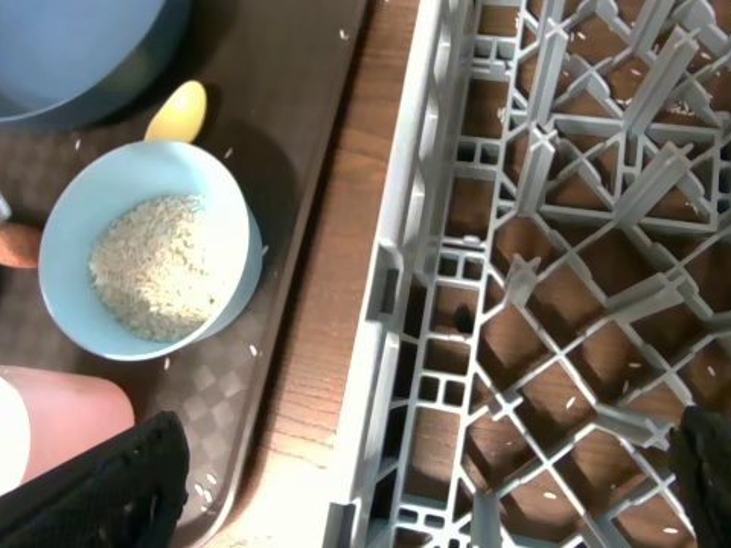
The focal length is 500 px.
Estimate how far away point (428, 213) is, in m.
0.238
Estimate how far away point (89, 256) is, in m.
0.287
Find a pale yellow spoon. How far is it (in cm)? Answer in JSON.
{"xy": [175, 122], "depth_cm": 31.3}
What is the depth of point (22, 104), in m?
0.340
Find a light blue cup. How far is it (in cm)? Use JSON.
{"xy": [148, 169], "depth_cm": 28.2}
